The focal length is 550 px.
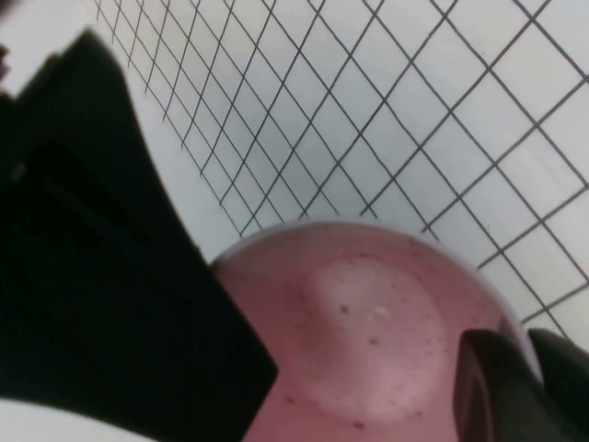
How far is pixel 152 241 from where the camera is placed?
92 millimetres

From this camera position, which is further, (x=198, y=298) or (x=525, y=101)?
(x=525, y=101)

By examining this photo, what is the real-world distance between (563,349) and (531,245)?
1.134 ft

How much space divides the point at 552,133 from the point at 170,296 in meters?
0.374

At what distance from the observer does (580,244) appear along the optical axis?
1.283ft

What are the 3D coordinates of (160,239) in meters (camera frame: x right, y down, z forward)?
(-0.022, 0.002, 0.093)

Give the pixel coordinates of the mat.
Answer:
(368, 110)

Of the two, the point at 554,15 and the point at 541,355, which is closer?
the point at 541,355

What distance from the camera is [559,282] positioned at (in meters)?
0.395

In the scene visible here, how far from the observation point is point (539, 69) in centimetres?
39.1

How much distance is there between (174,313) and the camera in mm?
97

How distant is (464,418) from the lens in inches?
4.50

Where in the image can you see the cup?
[368,323]

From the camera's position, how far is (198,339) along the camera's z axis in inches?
3.99

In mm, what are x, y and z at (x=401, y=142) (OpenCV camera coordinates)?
(95, -74, 477)

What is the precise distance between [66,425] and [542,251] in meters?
0.404

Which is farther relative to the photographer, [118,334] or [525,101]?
[525,101]

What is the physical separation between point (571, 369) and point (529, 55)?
35.7 centimetres

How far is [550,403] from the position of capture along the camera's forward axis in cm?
8.1
